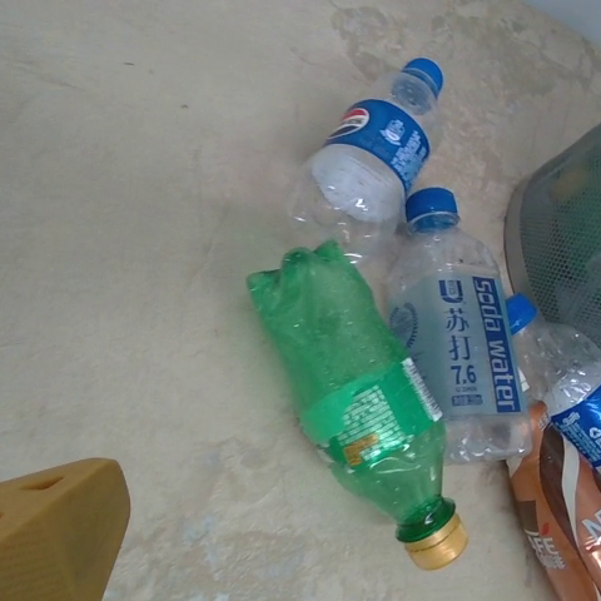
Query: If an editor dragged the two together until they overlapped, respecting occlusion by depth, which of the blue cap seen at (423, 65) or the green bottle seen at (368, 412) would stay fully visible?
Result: the green bottle
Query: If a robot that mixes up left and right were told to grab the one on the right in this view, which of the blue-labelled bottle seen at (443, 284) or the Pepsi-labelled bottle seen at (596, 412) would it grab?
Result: the blue-labelled bottle
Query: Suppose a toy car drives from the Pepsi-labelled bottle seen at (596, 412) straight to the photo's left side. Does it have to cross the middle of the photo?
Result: yes
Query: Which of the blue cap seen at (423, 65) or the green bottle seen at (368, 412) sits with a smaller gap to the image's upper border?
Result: the blue cap
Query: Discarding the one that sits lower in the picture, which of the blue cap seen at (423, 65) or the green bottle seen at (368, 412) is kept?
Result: the blue cap
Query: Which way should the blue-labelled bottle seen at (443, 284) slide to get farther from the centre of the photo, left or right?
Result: right
